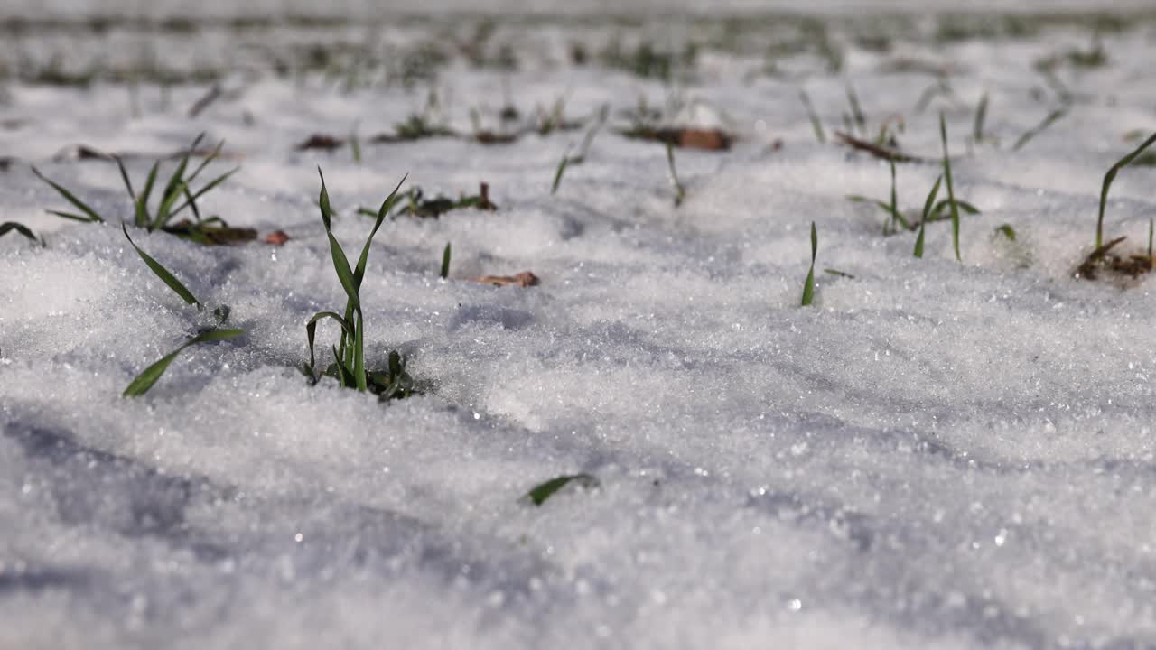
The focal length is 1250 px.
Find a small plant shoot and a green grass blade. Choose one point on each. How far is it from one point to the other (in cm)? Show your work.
Small plant shoot: pixel (810, 273), depth: about 62.4 cm
Green grass blade: pixel (950, 190), depth: about 69.9 cm
Gap across the image: about 10.5 cm
Depth gap = 69.9 - 62.4 = 7.5 cm
Straight-line distance = sqrt(gap across the image^2 + depth gap^2) = sqrt(10.5^2 + 7.5^2) = 12.9 cm
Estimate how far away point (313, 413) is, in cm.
51.4
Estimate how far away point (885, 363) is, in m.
0.58
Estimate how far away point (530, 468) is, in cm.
49.1
